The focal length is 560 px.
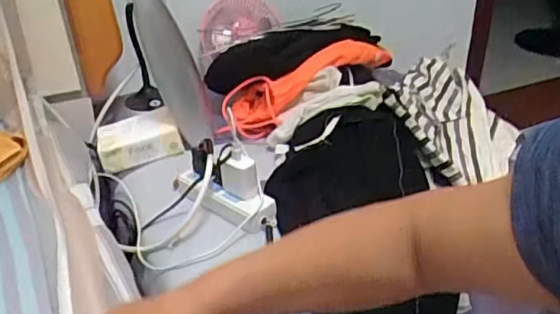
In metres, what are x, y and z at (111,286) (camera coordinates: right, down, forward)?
(-0.201, 0.155, 0.672)

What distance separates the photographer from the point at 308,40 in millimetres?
1143

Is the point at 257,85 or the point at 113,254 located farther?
the point at 257,85

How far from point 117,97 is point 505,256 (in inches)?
35.99

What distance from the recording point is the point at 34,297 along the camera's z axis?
60.0 cm

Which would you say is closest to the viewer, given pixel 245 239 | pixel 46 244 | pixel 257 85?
pixel 46 244

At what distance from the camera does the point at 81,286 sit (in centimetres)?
65.2

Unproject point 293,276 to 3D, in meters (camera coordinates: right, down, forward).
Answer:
(0.010, 0.092, 0.435)

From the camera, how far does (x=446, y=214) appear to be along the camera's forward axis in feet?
1.339

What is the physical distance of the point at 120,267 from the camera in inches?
28.12

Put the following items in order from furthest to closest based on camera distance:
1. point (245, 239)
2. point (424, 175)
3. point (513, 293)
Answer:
1. point (424, 175)
2. point (245, 239)
3. point (513, 293)

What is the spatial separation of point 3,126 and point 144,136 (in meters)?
0.228

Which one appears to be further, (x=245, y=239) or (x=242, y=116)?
(x=242, y=116)

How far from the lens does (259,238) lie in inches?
31.46

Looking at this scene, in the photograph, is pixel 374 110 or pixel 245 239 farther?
pixel 374 110

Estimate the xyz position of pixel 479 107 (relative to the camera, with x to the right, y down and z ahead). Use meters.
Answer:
(0.383, -0.094, 1.077)

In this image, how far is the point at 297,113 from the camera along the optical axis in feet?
3.152

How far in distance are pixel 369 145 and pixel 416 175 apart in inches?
3.52

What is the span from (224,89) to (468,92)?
48.7cm

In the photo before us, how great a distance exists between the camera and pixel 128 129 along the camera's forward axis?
99.3 centimetres

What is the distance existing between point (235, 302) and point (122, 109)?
745mm

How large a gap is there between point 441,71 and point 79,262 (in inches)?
30.44

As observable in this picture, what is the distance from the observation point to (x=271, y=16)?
1312 millimetres
